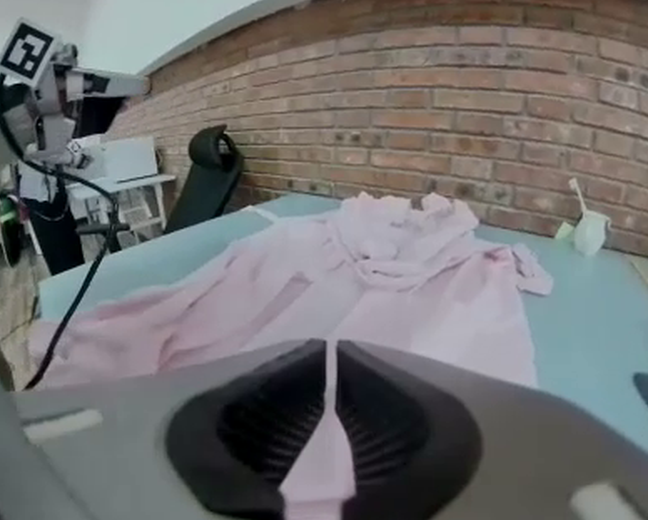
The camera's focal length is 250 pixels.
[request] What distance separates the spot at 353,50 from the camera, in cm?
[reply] 59.7
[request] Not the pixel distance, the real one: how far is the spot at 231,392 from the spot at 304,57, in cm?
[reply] 94.3
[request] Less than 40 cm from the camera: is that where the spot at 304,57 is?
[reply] No
